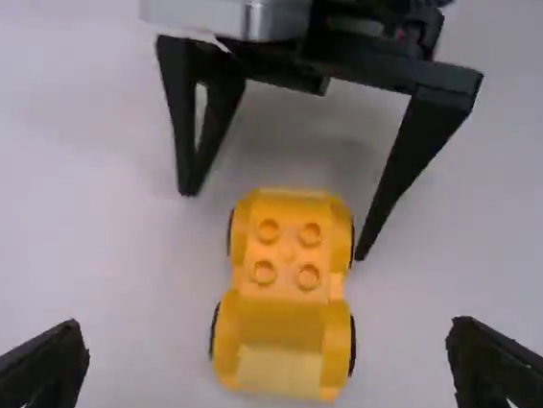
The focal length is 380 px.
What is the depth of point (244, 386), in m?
0.146
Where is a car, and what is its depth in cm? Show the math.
Location: (282, 326)
Edges: (277, 394), (300, 191)
Size in pixels = sqrt((300 - 277)^2 + (394 - 191)^2) = 204 px
Physical size ≈ 8.2 cm
Distance from the camera = focal length * physical size / size in pixels = 380 * 8.2 / 204 = 15.3 cm
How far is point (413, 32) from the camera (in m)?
0.133
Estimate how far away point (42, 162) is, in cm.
22.8
